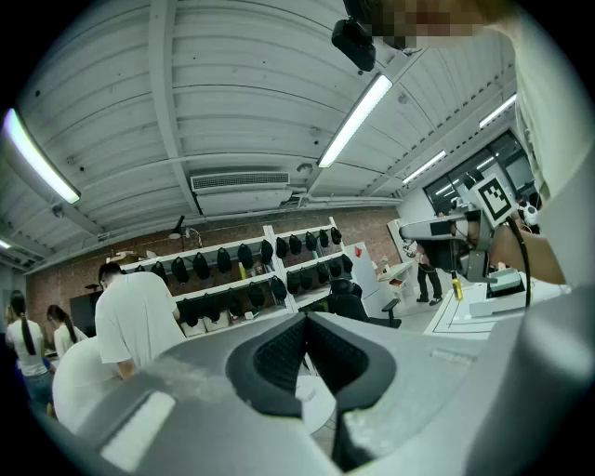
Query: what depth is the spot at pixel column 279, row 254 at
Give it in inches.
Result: Looks like 61.6 in.
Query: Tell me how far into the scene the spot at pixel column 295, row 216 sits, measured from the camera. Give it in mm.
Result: Somewhere near 2627 mm.
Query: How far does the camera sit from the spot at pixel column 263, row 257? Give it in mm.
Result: That's 1461 mm.
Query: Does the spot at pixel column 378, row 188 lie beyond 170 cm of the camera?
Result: yes
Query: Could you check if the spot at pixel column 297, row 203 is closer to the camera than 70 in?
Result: no
